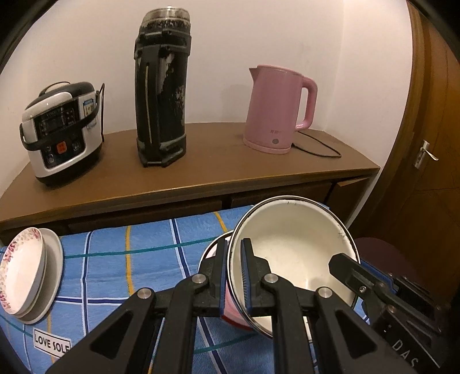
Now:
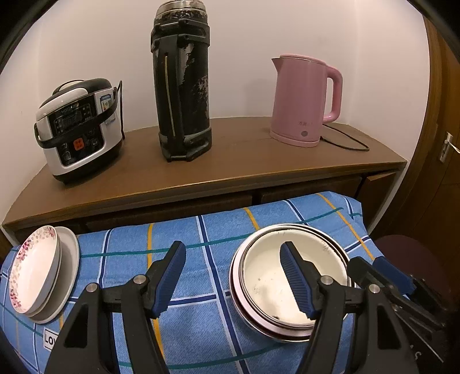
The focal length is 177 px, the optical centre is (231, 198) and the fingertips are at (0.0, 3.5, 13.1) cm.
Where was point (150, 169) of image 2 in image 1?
[128, 174]
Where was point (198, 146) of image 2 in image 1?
[173, 152]
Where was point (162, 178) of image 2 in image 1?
[139, 183]
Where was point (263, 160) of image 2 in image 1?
[234, 166]
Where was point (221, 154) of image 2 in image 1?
[195, 160]
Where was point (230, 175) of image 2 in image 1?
[202, 181]
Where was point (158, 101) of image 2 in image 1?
[138, 110]
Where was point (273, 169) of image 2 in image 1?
[244, 176]
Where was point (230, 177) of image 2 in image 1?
[202, 184]
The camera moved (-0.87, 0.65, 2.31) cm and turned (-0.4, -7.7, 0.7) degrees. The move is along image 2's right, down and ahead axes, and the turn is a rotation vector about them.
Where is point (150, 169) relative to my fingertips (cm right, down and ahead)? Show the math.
Match in image 1: (128, 174)
Lens distortion: too large to triangulate
Estimated depth ≈ 30.6 cm
Right of the camera ≈ -15.3 cm
Down from the camera ≈ -5.3 cm
From the fingertips = (right, down, depth) − fingertips = (-15.3, -5.3, 30.6) − (0.0, 3.5, 13.1) = (-15.3, -8.8, 17.5) cm
Between the fingers? no
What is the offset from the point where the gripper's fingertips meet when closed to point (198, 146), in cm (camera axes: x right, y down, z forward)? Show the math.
Match in image 1: (173, 152)
Lens distortion: small
Corrected for the turn = (173, 152) rotated by (0.4, 7.7, -0.7) degrees = (198, 153)
Parallax in y = 153 − 146 = 7 px, too small to triangulate
Estimated depth ≈ 33.6 cm
Right of the camera ≈ -6.5 cm
Down from the camera ≈ -10.2 cm
From the fingertips = (right, down, depth) − fingertips = (-6.5, -10.2, 33.6) − (0.0, 3.5, 13.1) = (-6.5, -13.7, 20.5) cm
Between the fingers? no
